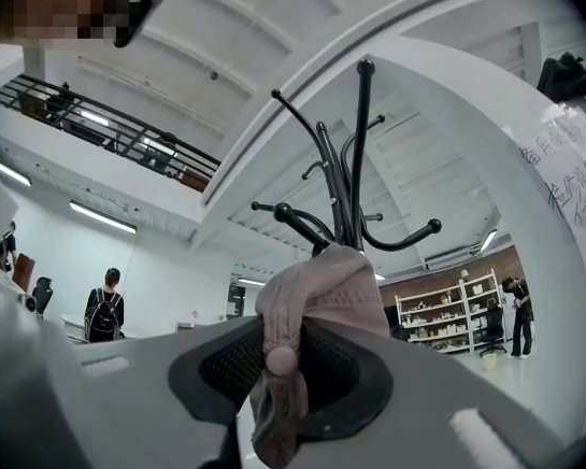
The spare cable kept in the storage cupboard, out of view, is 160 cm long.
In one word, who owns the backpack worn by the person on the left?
Unknown

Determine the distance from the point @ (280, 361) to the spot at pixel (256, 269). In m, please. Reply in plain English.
They're about 4.07m apart.

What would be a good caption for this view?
A pinkish cap in front of a black coat stand in a bright, high-ceilinged room.

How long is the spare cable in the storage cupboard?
The spare cable is 160 cm long.

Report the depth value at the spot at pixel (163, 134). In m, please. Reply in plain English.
1.97m, roughly.

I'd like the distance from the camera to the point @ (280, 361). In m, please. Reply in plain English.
The depth is 0.08m.

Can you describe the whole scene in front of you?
I'm looking through a wide, distorted lens at a bright indoor space with white walls and a high ceiling. A pinkish cap is close in front of me, with a black coat stand rising behind it. Farther back there are people, shelves holding various items, and an upper level with a dark railing.

